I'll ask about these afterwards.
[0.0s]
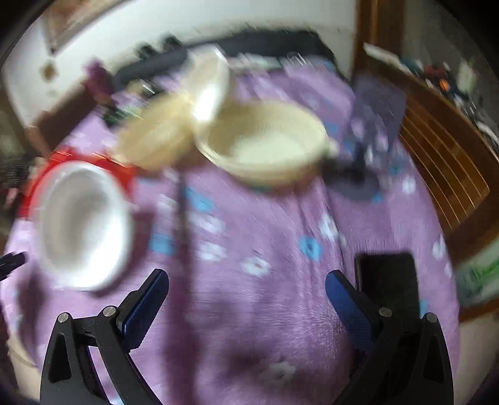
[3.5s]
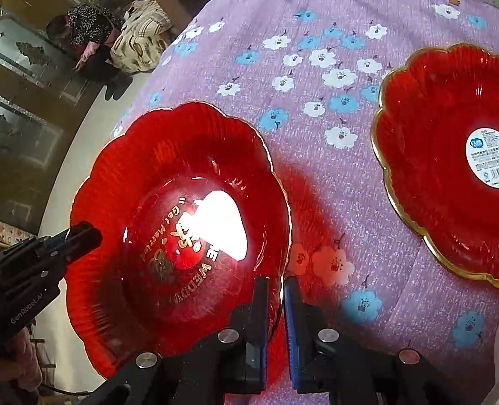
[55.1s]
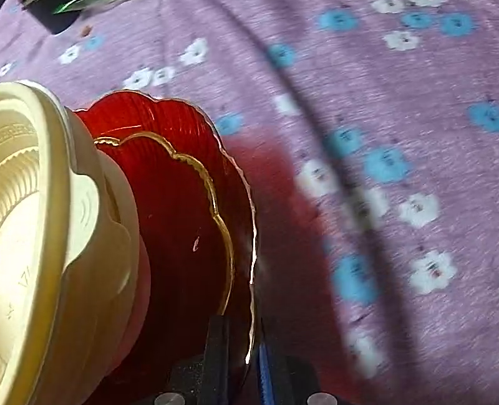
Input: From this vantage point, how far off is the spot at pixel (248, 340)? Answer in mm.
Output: 122 mm
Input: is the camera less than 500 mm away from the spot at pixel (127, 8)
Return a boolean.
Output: true
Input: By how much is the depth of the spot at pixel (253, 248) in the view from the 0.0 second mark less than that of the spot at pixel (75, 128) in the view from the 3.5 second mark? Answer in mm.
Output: 2158 mm
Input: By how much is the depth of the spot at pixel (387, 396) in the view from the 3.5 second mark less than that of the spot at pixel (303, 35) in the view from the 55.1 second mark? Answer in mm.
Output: 175 mm
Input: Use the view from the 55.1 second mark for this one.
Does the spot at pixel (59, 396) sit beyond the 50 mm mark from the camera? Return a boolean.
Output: true
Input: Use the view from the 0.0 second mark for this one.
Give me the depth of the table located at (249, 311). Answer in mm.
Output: 150 mm
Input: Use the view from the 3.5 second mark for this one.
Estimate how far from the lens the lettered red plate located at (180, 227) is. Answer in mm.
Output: 196 mm
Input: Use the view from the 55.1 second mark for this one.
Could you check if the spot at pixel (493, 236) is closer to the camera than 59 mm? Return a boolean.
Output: false
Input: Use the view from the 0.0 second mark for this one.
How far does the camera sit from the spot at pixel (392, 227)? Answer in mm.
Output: 171 mm
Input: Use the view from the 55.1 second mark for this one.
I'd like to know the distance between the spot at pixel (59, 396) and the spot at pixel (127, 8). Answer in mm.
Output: 345 mm
